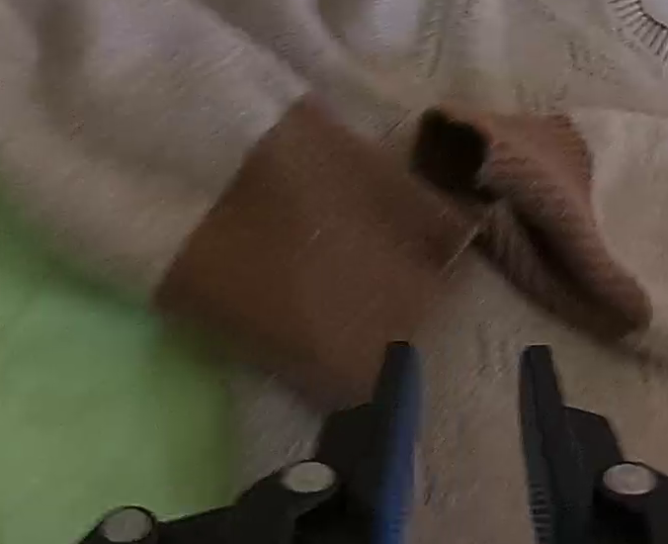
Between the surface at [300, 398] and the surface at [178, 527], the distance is 6.8 centimeters.
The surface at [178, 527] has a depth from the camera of 8.2 centimeters.
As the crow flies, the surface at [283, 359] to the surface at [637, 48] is 25.1 centimeters.
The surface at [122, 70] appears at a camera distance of 15.5 centimeters.
